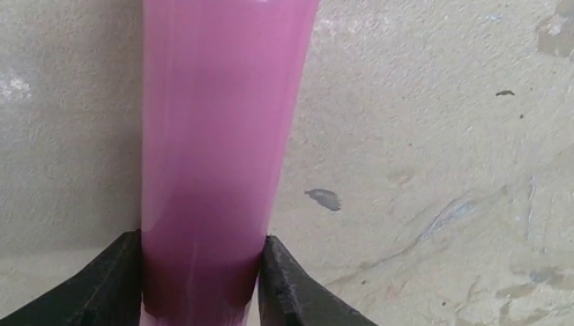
> What distance separates the point at x=303, y=54 from the camera? In m, please. Leave out the unit.
0.104
> Identify whichever of the pink microphone at x=226, y=110 and the point at x=553, y=193 lies farther from the camera.
point at x=553, y=193
> Which of the point at x=374, y=153 or the point at x=156, y=318 is the shorter distance from the camera?
point at x=156, y=318
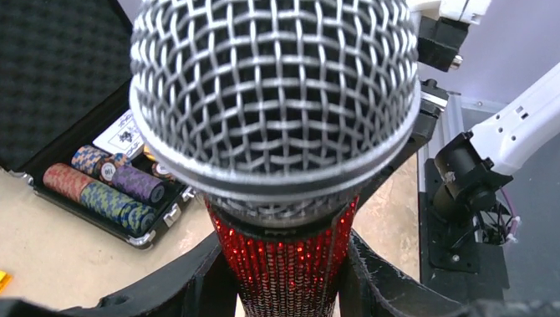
> What distance separates the glittery red microphone at x=291, y=285 from the camera? In m, please. Leave out the unit.
0.094
> Identify whichever of the point at x=509, y=118 and the point at x=93, y=0 lies farther from the camera.
point at x=93, y=0
> Which of the point at x=502, y=112 or the point at x=292, y=241 is the shorter distance from the camera?
point at x=292, y=241
